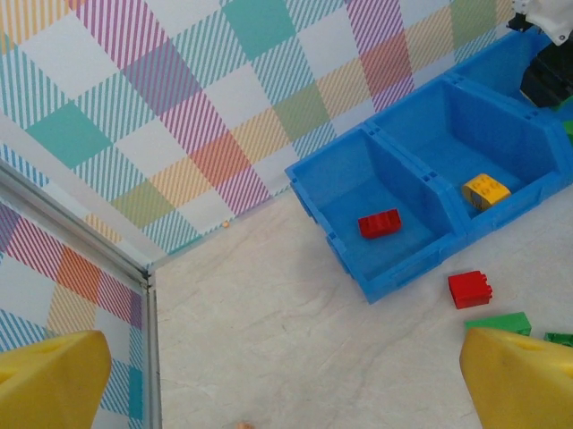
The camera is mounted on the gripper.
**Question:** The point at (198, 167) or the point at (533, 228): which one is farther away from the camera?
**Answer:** the point at (198, 167)

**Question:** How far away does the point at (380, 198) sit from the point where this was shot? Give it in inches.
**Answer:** 23.8 in

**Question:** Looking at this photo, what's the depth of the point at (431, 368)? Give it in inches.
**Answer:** 16.5 in

